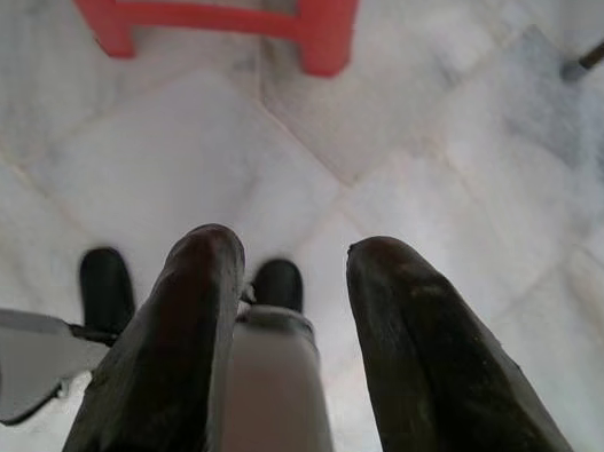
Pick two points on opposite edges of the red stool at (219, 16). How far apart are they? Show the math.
Real span ≈ 30.1 cm
Edges: (84, 16), (354, 16)
Apparent span = 354 − 84 = 270 px
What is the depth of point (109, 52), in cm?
62.5
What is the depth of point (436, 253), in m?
0.639
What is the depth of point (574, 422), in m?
0.644
